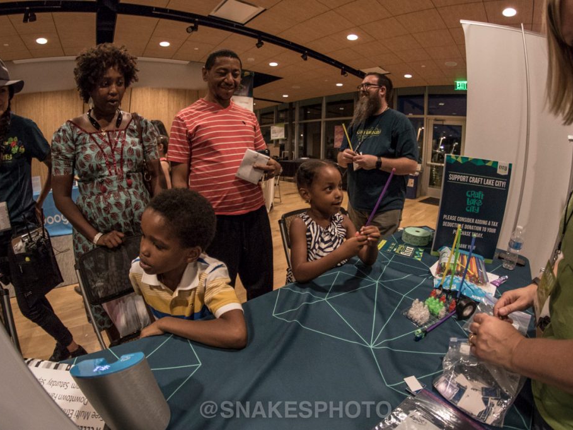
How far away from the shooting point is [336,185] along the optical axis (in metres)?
1.44

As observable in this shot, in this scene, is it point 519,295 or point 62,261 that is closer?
point 519,295

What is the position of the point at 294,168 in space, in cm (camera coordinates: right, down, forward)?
(27, -158, 957)

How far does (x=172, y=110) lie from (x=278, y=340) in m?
6.37

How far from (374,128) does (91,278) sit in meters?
1.88

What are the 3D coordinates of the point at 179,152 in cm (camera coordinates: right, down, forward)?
(-57, -34, 156)

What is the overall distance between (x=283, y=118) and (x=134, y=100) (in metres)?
10.7

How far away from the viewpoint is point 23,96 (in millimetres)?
1173

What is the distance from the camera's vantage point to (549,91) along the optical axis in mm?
767

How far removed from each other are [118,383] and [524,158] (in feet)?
8.76

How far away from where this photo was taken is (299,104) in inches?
471

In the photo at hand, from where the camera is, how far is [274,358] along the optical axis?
75 centimetres

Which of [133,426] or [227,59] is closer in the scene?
[133,426]

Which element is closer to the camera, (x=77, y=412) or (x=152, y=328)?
(x=77, y=412)

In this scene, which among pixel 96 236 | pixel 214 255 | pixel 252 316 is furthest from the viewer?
pixel 214 255

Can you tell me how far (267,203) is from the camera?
19.5 ft

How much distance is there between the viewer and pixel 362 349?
0.79 m

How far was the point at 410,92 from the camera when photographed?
320 inches

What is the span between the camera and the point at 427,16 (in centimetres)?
341

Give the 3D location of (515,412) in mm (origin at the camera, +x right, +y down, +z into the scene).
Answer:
(506, 434, 612)

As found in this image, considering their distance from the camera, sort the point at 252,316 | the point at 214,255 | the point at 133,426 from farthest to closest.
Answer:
the point at 214,255
the point at 252,316
the point at 133,426

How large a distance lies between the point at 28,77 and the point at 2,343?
4.38 feet

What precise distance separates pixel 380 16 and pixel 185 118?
10.8 feet
